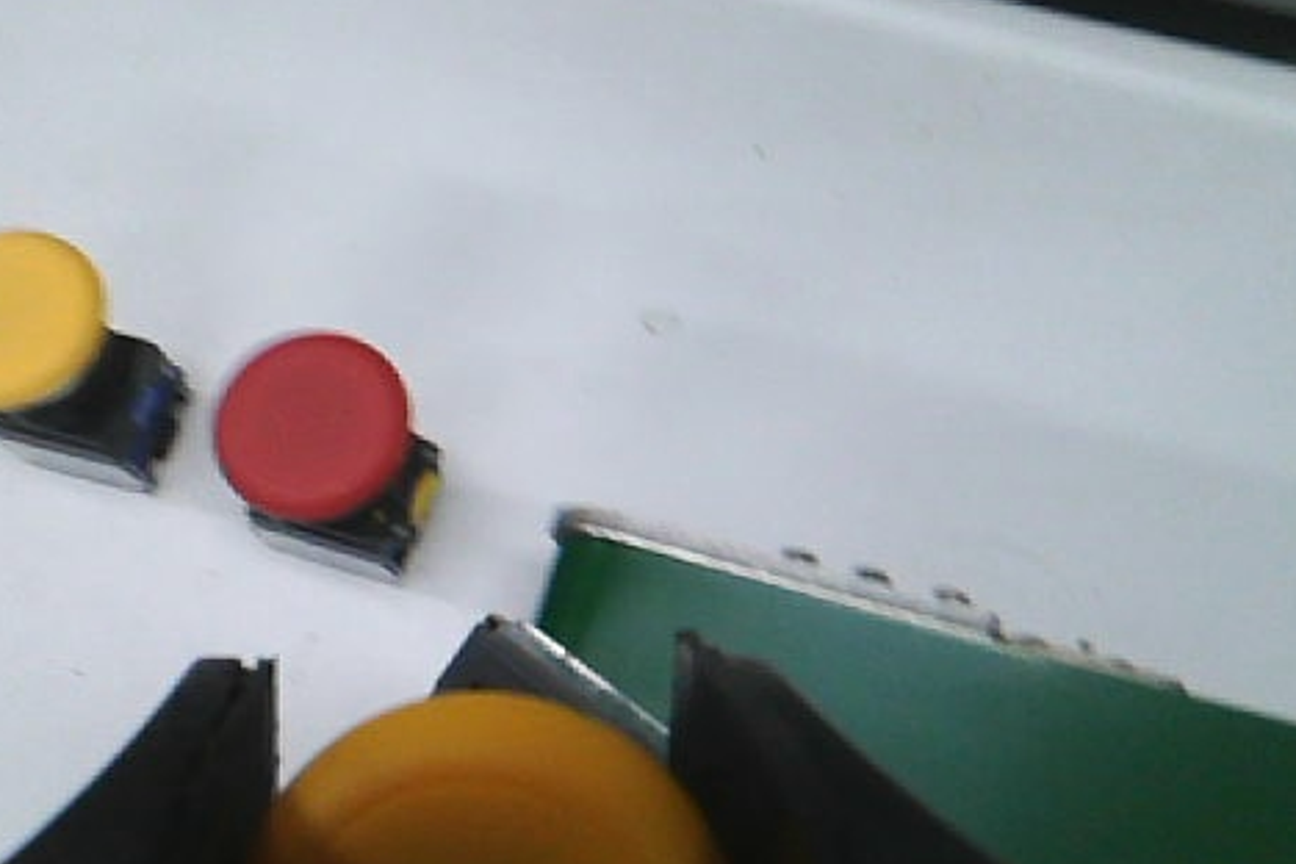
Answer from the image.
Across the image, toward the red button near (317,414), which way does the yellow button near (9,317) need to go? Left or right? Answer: Right.
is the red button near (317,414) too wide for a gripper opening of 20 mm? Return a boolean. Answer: True
